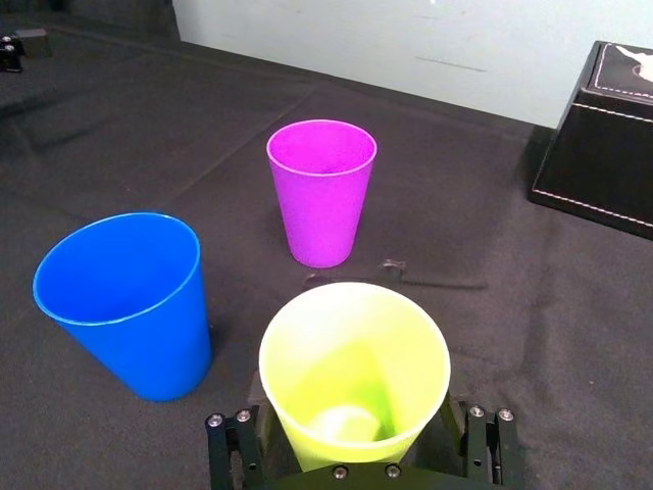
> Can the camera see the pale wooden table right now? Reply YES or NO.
NO
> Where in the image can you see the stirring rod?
can't see any stirring rod
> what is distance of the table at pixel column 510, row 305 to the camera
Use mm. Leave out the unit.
256
